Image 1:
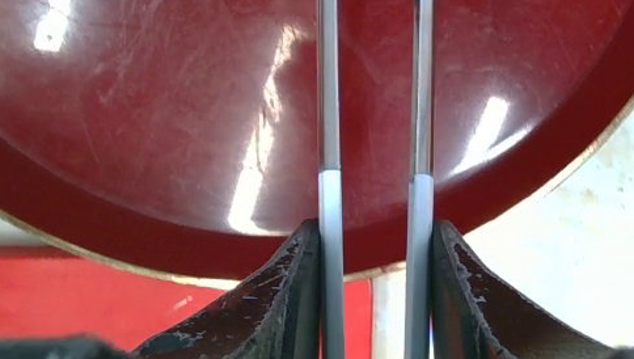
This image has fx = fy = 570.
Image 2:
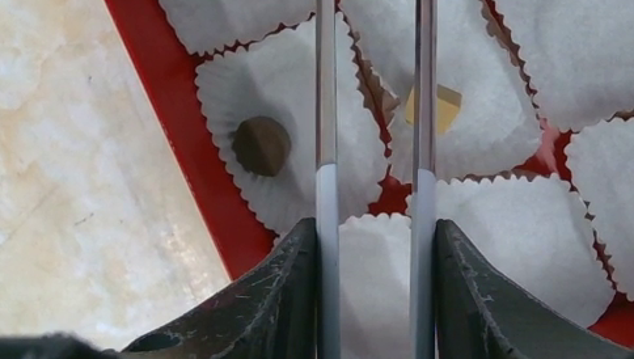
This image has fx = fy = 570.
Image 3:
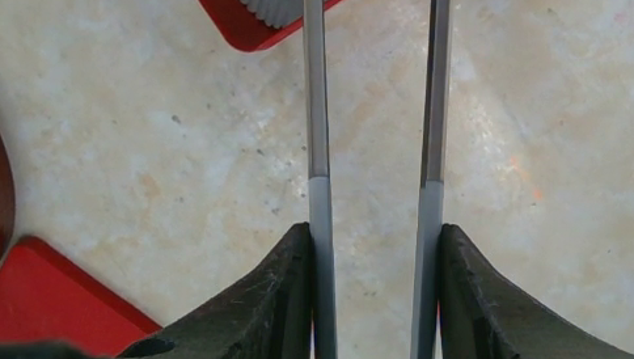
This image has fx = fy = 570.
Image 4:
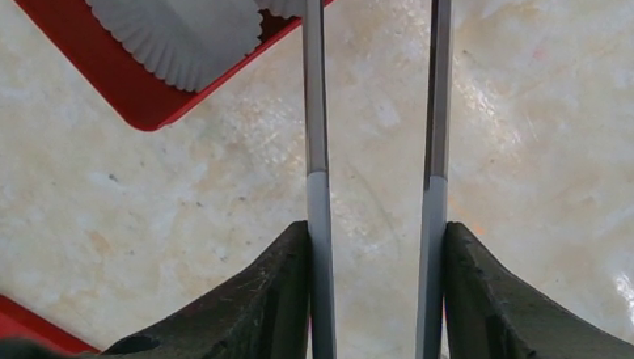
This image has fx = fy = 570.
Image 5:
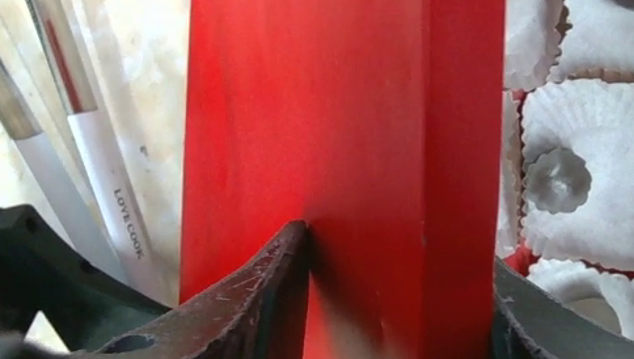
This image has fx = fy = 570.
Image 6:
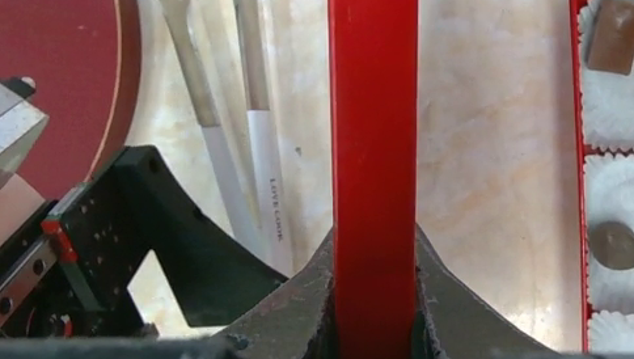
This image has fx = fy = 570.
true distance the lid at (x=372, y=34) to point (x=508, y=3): 10.3 inches
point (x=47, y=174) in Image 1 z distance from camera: 8.6 inches
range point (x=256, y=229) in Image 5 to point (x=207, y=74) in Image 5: 3.1 inches
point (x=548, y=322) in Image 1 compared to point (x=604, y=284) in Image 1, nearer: point (x=548, y=322) in Image 1
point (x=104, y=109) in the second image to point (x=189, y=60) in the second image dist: 2.5 inches
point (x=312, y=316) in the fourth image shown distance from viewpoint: 5.0 inches
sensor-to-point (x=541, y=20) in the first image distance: 7.7 inches
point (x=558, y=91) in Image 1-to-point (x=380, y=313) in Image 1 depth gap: 1.3 inches
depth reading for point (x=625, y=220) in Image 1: 8.6 inches
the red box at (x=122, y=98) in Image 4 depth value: 10.1 inches
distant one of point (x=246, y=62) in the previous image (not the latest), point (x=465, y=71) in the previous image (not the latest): point (x=246, y=62) in the previous image (not the latest)
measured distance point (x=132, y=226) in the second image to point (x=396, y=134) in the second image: 5.6 inches
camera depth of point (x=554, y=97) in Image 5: 9.9 inches
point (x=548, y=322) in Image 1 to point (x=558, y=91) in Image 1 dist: 5.6 inches
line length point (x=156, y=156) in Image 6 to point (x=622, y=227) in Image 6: 9.3 inches
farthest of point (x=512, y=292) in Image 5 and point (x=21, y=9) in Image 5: point (x=21, y=9) in Image 5
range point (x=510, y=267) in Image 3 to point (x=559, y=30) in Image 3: 5.8 inches
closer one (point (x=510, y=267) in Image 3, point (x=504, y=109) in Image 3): point (x=504, y=109) in Image 3
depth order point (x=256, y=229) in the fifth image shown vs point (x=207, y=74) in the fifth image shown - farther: point (x=207, y=74) in the fifth image shown
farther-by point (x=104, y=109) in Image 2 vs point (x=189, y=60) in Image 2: 1.6 inches
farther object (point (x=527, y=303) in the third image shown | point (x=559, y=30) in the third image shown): point (x=559, y=30) in the third image shown
